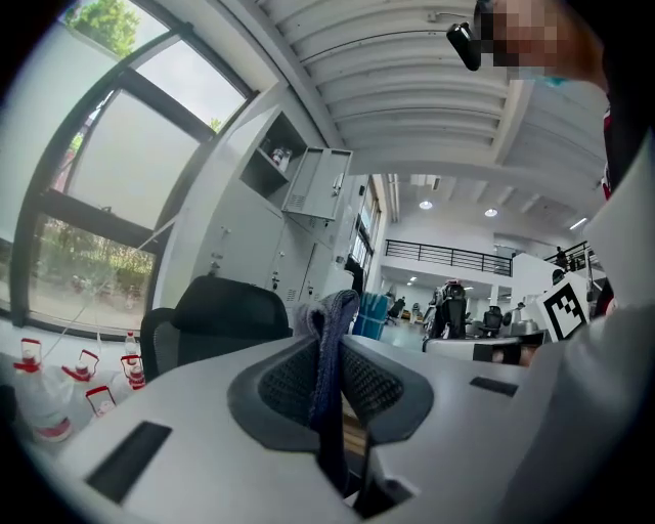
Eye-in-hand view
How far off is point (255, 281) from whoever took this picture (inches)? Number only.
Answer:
24.7
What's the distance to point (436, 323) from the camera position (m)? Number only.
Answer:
2.864
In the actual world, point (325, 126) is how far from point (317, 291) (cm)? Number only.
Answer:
180.8
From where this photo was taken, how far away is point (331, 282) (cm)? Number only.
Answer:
127.5
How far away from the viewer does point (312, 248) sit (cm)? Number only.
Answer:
98.7
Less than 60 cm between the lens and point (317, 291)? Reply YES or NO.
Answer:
NO
